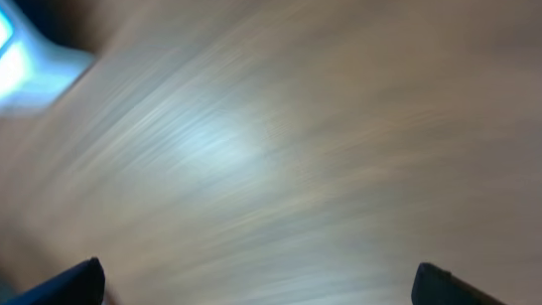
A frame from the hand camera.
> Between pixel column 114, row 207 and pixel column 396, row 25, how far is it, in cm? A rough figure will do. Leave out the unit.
33
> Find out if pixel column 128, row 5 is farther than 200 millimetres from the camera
yes
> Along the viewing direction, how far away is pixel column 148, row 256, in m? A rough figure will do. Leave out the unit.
0.36
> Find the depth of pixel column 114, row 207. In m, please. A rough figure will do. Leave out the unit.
0.36
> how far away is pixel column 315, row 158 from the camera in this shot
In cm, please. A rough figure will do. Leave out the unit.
25
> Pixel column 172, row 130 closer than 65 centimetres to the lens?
yes
